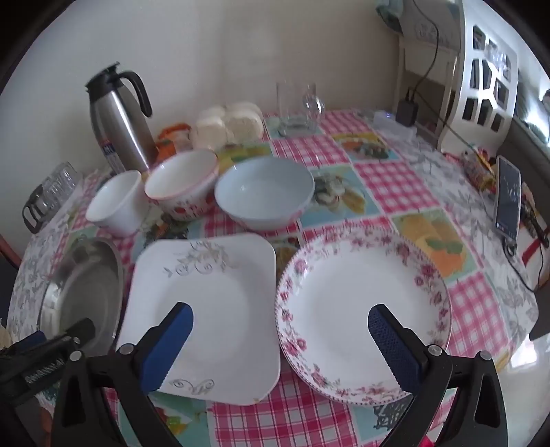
Less than 11 centimeters from the camera: is that where pixel (x=194, y=331) is? Format: JSON
Answer:
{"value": false}
Relative to the camera, is pixel (x=143, y=232) farther off than pixel (x=166, y=403)? Format: JSON
Answer:
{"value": true}
How far is pixel (x=356, y=399) from where the picture was taken? (Unit: centimetres) A rough figure will do. Format: JSON
Answer:
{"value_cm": 12}
In terms of depth, which comes first from the camera: pixel (x=377, y=172) or pixel (x=278, y=405)? Format: JSON
Answer:
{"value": "pixel (x=278, y=405)"}
